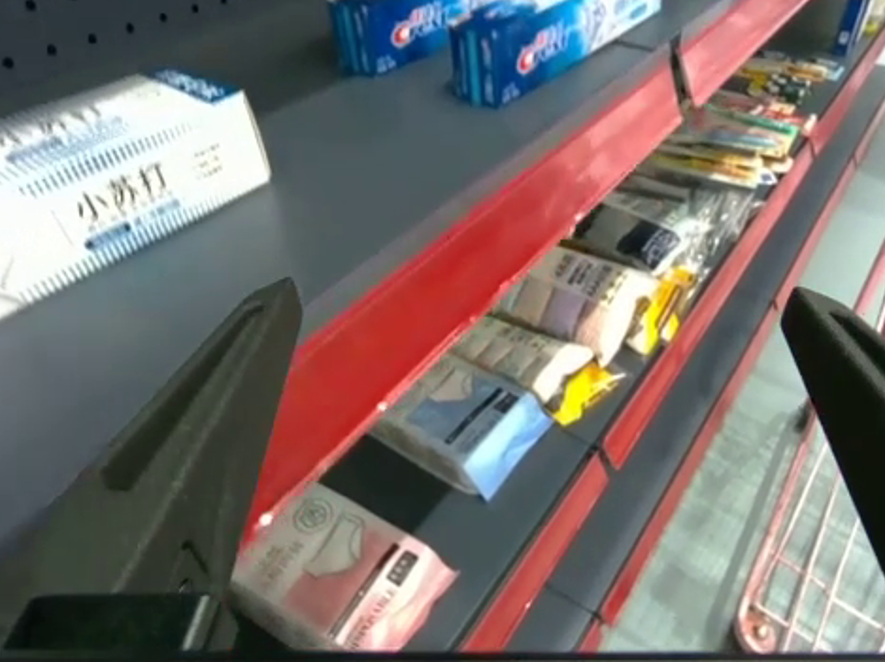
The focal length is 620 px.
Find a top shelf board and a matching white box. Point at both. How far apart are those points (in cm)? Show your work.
Top shelf board: at (368, 208), depth ≈ 26.0 cm
Matching white box: at (66, 182), depth ≈ 21.9 cm
Offset in the image plane ≈ 9.8 cm
Depth offset = 26.0 - 21.9 = 4.1 cm
Distance = √(offset in the image plane² + depth offset²) = √(9.8² + 4.1²) = 10.6 cm
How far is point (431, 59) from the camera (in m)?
0.391
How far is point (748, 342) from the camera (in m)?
1.378
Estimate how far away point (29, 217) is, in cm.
21.4
